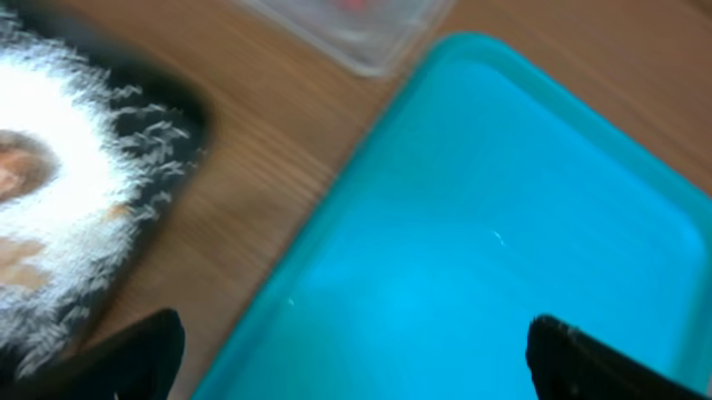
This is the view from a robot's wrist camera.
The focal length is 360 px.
Q1. In the picture from the camera on the wrist, what's the up/down difference between the black tray at pixel (46, 21) and the gripper's direction line (inches)?
A1. 2.9 inches up

Q2. I'd like the distance from the camera to the black tray at pixel (46, 21). Use inches.
A2. 8.8 inches

Q3. right shift needed to reach the black tray at pixel (46, 21)? Answer yes or no.
A3. no

